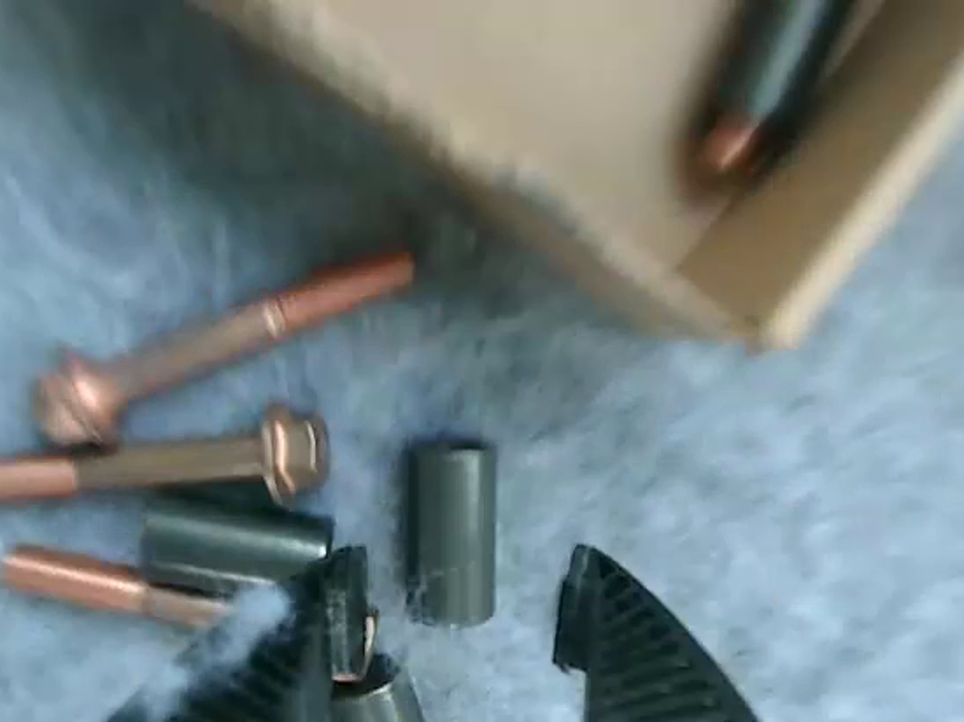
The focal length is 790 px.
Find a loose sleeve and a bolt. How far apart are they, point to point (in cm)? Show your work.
Loose sleeve: pixel (453, 526), depth ≈ 14.6 cm
Bolt: pixel (83, 580), depth ≈ 15.2 cm
Offset in the image plane ≈ 7.1 cm
Depth offset = 15.2 − 14.6 = 0.6 cm
Straight-line distance = √(offset in the image plane² + depth offset²) = √(7.1² + 0.6²) = 7.1 cm
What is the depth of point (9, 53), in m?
0.149
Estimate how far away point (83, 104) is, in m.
0.150
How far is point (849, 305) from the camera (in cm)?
15.7
